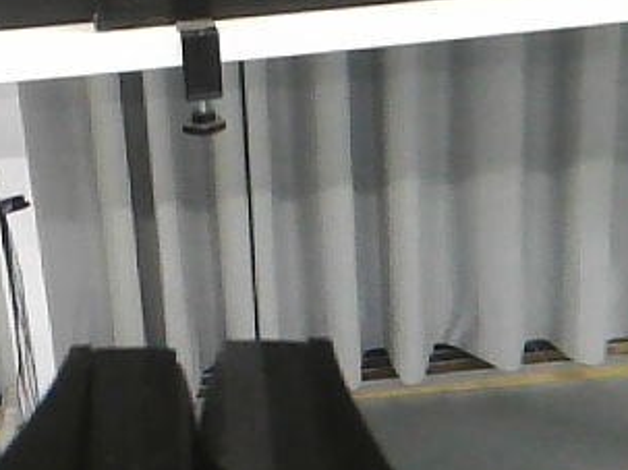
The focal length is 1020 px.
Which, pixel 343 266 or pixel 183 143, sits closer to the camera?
pixel 183 143

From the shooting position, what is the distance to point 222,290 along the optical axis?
1673 mm

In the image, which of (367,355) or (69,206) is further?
(367,355)

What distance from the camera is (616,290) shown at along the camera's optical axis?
1.85 meters

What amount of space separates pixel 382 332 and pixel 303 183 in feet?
1.10

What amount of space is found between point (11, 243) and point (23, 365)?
15.1cm

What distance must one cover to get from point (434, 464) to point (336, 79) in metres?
0.61

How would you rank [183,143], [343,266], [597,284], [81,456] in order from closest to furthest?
1. [81,456]
2. [183,143]
3. [343,266]
4. [597,284]

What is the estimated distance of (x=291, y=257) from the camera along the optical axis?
168.0 centimetres

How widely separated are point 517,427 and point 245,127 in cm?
65.9

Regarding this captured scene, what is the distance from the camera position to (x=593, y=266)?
1775mm

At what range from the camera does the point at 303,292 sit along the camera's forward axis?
68.11 inches

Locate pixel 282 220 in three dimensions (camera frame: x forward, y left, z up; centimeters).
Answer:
(163.9, 5.0, 2.3)

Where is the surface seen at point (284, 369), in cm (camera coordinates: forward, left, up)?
(10.9, 0.3, -1.4)

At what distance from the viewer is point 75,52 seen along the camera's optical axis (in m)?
0.76

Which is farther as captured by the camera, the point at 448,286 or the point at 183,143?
the point at 448,286

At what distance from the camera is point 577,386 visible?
182.8 cm

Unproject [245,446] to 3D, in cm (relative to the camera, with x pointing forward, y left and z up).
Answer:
(9.7, 0.7, -2.0)

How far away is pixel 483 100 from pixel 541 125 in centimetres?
12.5

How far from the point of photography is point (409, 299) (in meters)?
1.73

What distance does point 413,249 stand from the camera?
168.6 centimetres

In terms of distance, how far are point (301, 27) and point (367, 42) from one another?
55mm

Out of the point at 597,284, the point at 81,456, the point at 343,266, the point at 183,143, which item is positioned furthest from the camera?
the point at 597,284
